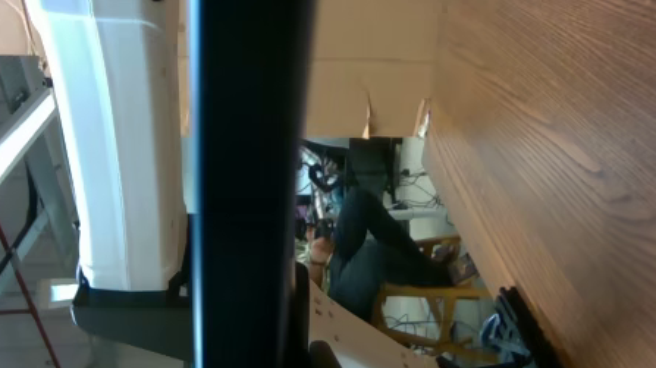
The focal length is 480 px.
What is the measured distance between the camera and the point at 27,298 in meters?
4.002

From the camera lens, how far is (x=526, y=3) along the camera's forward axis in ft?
1.820

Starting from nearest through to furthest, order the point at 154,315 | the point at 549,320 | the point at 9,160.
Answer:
the point at 154,315 → the point at 549,320 → the point at 9,160

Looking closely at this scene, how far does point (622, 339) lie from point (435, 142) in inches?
19.57

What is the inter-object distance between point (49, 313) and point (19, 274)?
24.83 inches

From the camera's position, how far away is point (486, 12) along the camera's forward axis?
651mm

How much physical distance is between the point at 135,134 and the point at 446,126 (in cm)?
65.4

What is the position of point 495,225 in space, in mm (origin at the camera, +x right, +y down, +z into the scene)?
(221, 55, 644)

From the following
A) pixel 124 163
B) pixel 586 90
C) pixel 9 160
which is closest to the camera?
pixel 124 163

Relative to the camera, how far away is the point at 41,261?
170.94 inches

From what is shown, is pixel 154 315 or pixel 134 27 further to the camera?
pixel 154 315

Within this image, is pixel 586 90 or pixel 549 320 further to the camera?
pixel 549 320

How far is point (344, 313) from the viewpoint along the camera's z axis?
1.265ft

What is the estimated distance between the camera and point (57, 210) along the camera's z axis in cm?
440.3

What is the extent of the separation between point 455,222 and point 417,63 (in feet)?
0.950

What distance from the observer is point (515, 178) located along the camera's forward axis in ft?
1.931

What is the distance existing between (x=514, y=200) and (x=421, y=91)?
1.160 ft

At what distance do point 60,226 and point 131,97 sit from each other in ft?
16.189

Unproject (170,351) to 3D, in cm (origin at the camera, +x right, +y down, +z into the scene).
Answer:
(-9.6, 10.2, 28.5)

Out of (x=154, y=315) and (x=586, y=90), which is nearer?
(x=154, y=315)

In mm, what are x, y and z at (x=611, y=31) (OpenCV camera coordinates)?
(242, -131, 420)

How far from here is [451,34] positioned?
2.542 ft

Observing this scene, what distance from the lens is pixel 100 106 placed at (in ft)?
0.710
